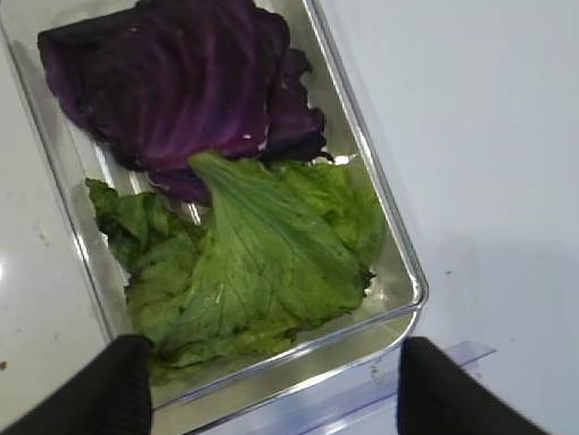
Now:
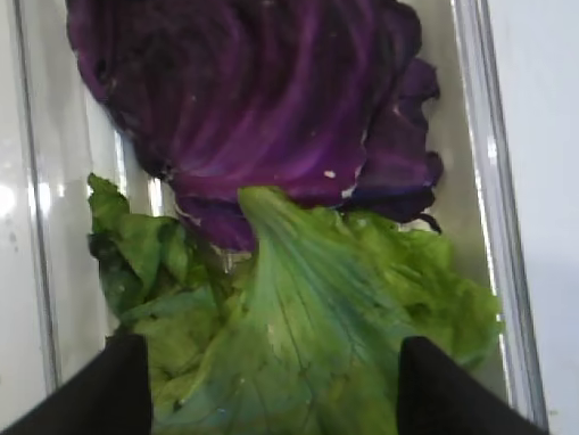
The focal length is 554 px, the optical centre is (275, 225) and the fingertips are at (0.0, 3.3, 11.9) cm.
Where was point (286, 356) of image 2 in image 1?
[247, 264]
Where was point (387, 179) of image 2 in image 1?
[288, 133]
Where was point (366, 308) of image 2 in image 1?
[292, 219]
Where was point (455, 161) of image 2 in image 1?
[332, 111]
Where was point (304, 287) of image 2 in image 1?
[248, 215]
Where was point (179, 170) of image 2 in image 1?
[146, 157]
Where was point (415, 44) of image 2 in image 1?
[286, 39]
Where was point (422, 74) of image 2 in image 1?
[295, 57]
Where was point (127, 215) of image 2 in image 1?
[119, 199]
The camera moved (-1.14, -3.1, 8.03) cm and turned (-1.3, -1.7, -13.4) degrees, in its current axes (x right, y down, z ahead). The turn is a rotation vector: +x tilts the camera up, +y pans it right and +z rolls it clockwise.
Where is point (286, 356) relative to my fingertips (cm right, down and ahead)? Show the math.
Same point in image 1: (247, 264)
Lens distortion: small
Corrected for the turn = (247, 264) rotated by (1.3, 1.7, 13.4) degrees = (257, 246)
Disparity in y = 246 − 356 = -110 px
Pixels from centre = 246 − 225 = 21 px
Depth = (focal length × move down − pixels from centre × move ahead) / disparity = (554 × (-3.1) − 21 × 8.03) / (-110) = (-1717.4 − 168.63) / (-110) = -1886.03 / (-110) = 17.1 cm
Right of the camera = (x − centre x) × depth / focal length = (286 − 275) × 17.1 / 554 = 0.3 cm
Down from the camera = (y − centre y) × depth / focal length = (356 − 225) × 17.1 / 554 = 4.0 cm
Offset = (right, down, depth) − fingertips = (0.3, 4.0, 17.1) − (0.0, 3.3, 11.9) = (0.3, 0.7, 5.2) cm
Would closing now pinch that exact spot? no
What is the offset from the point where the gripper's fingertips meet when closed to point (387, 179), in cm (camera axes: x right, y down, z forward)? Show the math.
Same point in image 1: (288, 133)
Lens distortion: small
Corrected for the turn = (288, 133) rotated by (1.3, 1.7, 13.4) degrees = (327, 127)
Disparity in x = 327 − 387 = -60 px
Pixels from centre = 327 − 275 = 52 px
Depth = (focal length × move right − pixels from centre × move ahead) / disparity = (554 × (-1.14) − 52 × 8.03) / (-60) = (-631.56 − 417.56) / (-60) = -1049.12 / (-60) = 17.5 cm
Right of the camera = (x − centre x) × depth / focal length = (387 − 275) × 17.5 / 554 = 3.5 cm
Down from the camera = (y − centre y) × depth / focal length = (179 − 225) × 17.5 / 554 = -1.5 cm
Offset = (right, down, depth) − fingertips = (3.5, -1.5, 17.5) − (0.0, 3.3, 11.9) = (3.5, -4.8, 5.6) cm
Would closing now pinch that exact spot? no
